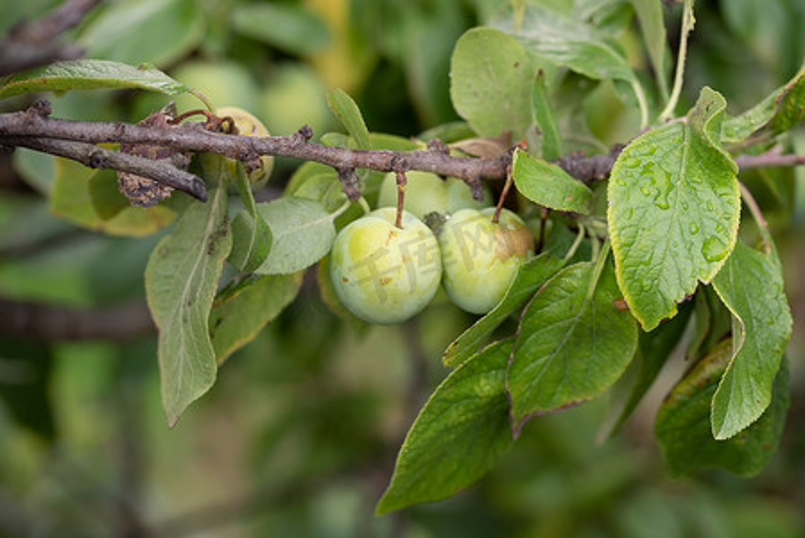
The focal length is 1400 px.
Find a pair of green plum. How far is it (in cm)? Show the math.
Position in the image: (425, 257)
Edges: (330, 269), (529, 234)
Apparent span = sqrt((529 - 330)^2 + (269 - 234)^2) = 202 px
Actual span ≈ 5.6 cm
Depth = focal length * actual span / apparent span = 1400 * 5.6 / 202 = 38.8 cm
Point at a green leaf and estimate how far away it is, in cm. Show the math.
Position in the image: (187, 300)
Edges: (173, 425), (212, 189)
Apparent span = sqrt((212 - 173)^2 + (425 - 189)^2) = 239 px
Actual span ≈ 6.6 cm
Depth = focal length * actual span / apparent span = 1400 * 6.6 / 239 = 38.7 cm
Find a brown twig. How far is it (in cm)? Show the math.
Position in the image: (115, 162)
Edges: (2, 138), (205, 187)
Apparent span = sqrt((205 - 2)^2 + (187 - 138)^2) = 209 px
Actual span ≈ 5.3 cm
Depth = focal length * actual span / apparent span = 1400 * 5.3 / 209 = 35.5 cm
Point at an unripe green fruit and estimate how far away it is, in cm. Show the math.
Position in the image: (386, 266)
Edges: (366, 320), (406, 212)
Apparent span = sqrt((406 - 366)^2 + (320 - 212)^2) = 115 px
Actual span ≈ 3.1 cm
Depth = focal length * actual span / apparent span = 1400 * 3.1 / 115 = 37.7 cm
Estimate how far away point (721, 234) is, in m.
0.36
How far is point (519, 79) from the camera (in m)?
0.43
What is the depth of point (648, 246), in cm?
35.6
